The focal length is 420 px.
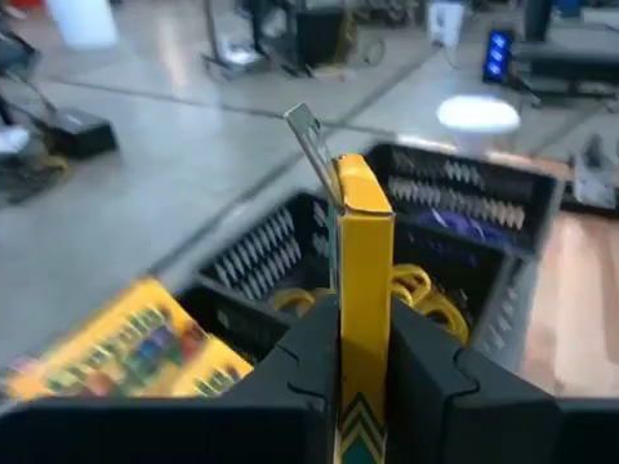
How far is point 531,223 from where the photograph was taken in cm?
32.1

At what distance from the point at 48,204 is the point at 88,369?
2511 mm

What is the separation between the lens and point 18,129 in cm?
293.4

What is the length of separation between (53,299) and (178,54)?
4.00 metres

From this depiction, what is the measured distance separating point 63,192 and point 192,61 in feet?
9.16

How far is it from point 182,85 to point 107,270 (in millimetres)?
2672

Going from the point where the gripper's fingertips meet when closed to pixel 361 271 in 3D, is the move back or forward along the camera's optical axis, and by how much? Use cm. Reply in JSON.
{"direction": "back", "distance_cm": 3.2}

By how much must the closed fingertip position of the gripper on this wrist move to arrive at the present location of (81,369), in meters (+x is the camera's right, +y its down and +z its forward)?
(-0.103, 0.034, 0.056)

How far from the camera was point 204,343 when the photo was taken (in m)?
0.18

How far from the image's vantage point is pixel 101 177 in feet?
8.27

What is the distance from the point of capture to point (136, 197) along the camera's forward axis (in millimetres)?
2301

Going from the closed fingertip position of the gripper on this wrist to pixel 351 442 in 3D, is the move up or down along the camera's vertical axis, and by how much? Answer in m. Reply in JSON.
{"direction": "down", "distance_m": 0.023}

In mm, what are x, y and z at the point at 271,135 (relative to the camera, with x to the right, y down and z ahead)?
(-264, -671, 2936)

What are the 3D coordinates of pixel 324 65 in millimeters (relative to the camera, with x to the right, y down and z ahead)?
(148, -1640, 4109)

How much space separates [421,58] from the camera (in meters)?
4.40

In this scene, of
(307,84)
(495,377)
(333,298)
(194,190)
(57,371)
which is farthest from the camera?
(307,84)

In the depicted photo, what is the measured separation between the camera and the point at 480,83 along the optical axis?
11.990 feet

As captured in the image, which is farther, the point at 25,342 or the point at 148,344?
the point at 25,342

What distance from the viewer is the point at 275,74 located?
13.556 ft

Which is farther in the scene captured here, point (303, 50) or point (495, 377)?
point (303, 50)

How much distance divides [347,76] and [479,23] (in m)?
2.06

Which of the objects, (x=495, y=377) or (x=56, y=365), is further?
(x=56, y=365)

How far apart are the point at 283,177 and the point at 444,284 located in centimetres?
218.3

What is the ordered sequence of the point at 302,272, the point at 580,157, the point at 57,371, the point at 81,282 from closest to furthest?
the point at 57,371
the point at 302,272
the point at 580,157
the point at 81,282

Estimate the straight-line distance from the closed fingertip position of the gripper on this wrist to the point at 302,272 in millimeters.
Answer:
209

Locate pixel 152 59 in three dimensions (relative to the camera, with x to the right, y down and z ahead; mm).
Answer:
(-1758, -1934, 4729)

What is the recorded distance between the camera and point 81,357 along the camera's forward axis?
0.17 metres
